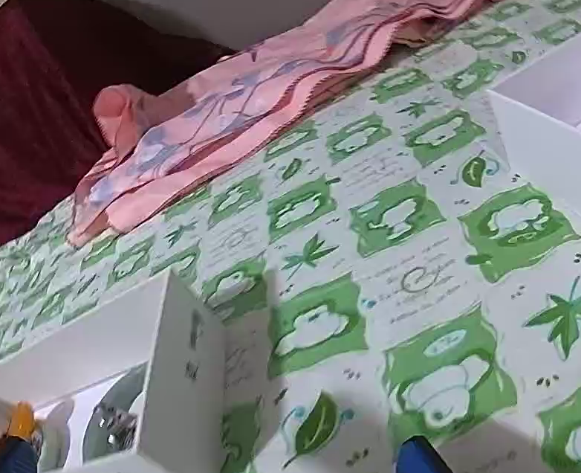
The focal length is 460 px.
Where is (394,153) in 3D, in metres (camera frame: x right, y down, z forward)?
(0.062, -0.050, 0.262)

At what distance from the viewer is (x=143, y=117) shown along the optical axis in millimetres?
567

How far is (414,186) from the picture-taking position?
0.229 meters

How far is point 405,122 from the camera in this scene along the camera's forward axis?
0.285 m

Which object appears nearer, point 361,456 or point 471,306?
point 361,456

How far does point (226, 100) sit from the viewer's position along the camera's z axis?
17.54 inches

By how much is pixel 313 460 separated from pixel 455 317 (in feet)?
0.236

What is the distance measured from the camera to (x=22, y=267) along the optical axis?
499mm

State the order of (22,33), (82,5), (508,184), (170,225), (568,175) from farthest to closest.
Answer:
(82,5) → (22,33) → (170,225) → (508,184) → (568,175)

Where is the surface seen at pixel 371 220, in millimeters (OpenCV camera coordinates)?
(40, -9, 226)

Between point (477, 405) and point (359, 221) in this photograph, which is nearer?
point (477, 405)

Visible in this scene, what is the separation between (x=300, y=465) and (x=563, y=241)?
0.131m

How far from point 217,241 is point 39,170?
43.5cm

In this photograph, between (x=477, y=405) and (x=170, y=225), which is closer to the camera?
(x=477, y=405)

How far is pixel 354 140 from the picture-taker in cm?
29.6

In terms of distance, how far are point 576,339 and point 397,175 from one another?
13.8 centimetres

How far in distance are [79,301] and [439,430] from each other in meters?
0.297

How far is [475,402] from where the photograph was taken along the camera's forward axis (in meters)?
0.129

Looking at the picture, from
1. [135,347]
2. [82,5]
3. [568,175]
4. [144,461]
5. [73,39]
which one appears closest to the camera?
[144,461]

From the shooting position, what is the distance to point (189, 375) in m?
0.169

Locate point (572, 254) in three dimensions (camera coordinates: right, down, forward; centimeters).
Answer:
(10.8, 0.2, 15.0)

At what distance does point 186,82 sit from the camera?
65.4 cm

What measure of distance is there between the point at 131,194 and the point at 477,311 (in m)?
0.316
